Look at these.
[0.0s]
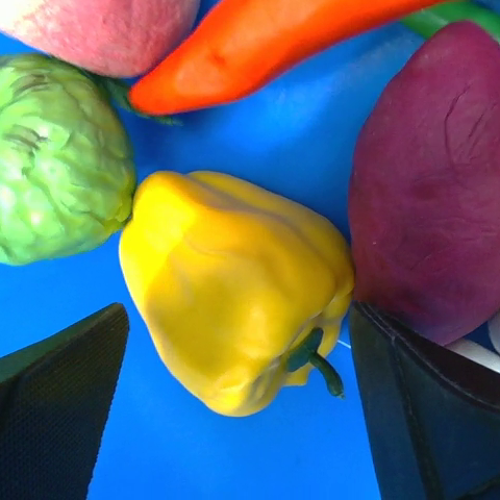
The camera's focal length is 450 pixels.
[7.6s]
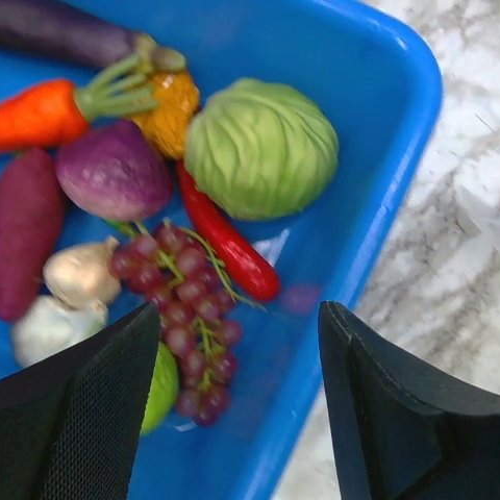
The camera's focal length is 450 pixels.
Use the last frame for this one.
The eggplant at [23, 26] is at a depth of 0.31m.
